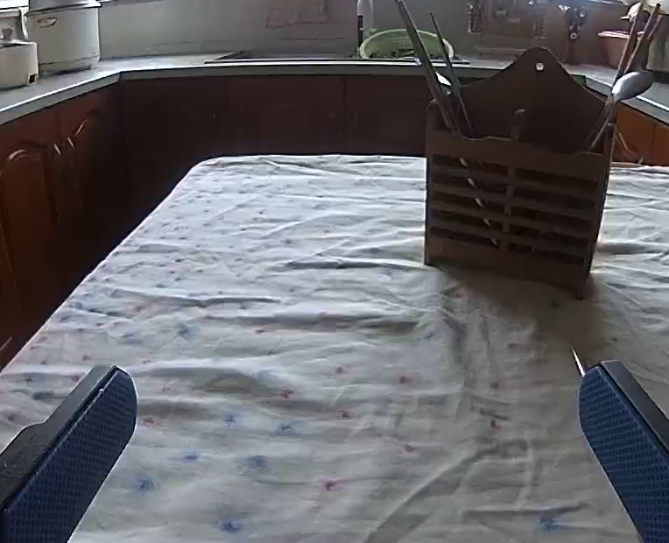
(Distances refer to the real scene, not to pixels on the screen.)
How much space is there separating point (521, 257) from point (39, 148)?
1179mm

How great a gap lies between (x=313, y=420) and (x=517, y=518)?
12.0cm

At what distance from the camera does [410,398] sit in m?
0.304

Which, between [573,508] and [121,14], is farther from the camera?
[121,14]

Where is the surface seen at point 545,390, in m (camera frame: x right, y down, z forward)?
(0.126, 0.074, 0.304)

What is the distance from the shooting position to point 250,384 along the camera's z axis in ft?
1.026

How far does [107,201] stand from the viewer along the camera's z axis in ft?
5.019

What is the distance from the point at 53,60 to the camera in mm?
1501

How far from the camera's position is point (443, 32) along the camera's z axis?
1834 mm

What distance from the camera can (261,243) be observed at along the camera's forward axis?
49.2 centimetres

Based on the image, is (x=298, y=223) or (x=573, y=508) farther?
(x=298, y=223)

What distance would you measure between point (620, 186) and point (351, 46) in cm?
150.1

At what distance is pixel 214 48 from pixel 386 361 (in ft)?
6.386

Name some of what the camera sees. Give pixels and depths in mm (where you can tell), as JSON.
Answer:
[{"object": "wooden slatted utensil holder", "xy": [517, 188], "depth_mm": 393}, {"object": "wrinkled white cloth", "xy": [292, 267], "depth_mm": 451}, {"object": "sink", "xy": [292, 56]}]

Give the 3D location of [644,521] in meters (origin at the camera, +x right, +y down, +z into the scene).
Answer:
(0.053, 0.046, 0.076)

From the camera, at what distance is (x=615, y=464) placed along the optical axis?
0.091 metres

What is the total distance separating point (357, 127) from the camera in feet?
5.012

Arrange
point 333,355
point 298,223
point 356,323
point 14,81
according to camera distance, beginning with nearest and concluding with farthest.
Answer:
point 333,355 < point 356,323 < point 298,223 < point 14,81
